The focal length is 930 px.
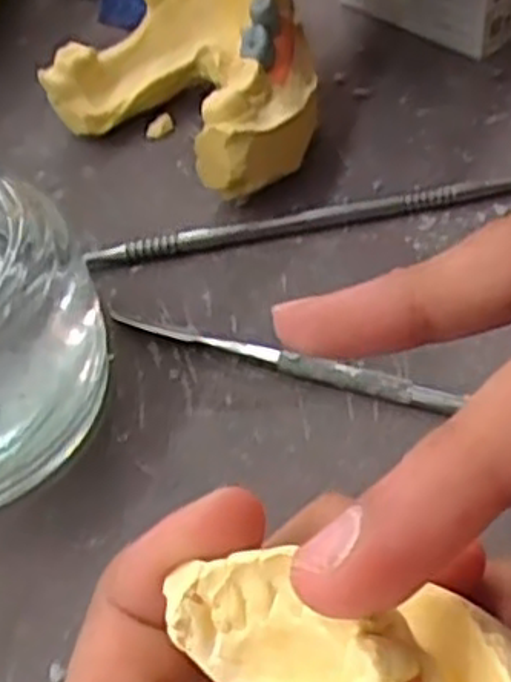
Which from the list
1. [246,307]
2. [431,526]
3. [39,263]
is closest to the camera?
[431,526]

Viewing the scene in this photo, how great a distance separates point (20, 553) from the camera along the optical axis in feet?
0.618

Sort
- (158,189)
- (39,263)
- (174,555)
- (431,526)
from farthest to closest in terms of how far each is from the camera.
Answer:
(158,189) → (39,263) → (174,555) → (431,526)

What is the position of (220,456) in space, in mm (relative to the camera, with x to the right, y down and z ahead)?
(-8, 25, 199)

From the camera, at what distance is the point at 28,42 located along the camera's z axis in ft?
1.005

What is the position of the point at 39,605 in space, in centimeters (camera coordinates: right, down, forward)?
(-4.2, 5.2, 18.0)

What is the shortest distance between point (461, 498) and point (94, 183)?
189 mm

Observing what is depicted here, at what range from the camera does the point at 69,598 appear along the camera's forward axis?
18.0 centimetres

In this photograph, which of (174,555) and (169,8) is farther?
(169,8)

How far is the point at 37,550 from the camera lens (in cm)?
18.9

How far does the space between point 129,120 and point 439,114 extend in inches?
3.39

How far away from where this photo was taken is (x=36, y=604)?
0.591ft

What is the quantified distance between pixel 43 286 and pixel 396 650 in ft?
0.396

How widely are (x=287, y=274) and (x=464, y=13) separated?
0.332 feet

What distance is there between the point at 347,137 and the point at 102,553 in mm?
138

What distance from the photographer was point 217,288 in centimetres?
23.3

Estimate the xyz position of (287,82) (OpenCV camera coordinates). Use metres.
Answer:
(0.009, -0.064, 0.245)

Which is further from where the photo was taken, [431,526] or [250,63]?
[250,63]

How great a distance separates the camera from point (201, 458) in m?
0.199

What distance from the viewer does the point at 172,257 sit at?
0.240 m

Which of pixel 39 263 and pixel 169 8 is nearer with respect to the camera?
pixel 39 263

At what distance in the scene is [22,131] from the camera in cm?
27.7

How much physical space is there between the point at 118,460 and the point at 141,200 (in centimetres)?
8.6
